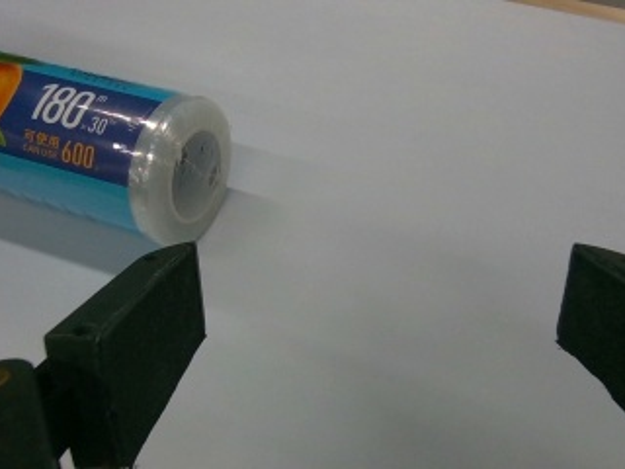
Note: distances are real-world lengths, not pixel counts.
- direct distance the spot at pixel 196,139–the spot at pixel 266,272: 5.8 centimetres
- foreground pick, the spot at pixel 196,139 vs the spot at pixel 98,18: the spot at pixel 196,139
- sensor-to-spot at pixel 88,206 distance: 15.4 centimetres
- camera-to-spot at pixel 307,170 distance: 21.5 centimetres
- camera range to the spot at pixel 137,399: 7.1 centimetres
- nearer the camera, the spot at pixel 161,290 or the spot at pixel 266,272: the spot at pixel 161,290
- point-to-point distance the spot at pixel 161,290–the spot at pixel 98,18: 31.3 centimetres
